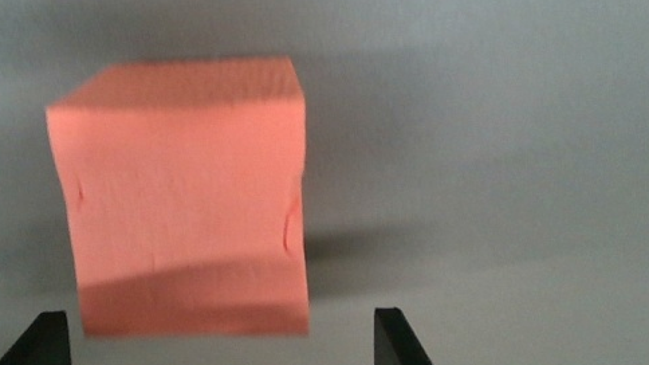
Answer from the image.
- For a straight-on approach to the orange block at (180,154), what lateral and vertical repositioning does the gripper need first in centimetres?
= left 0.8 and up 5.8
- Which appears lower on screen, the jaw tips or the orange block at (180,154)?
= the jaw tips
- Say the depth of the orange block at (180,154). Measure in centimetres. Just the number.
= 12.5
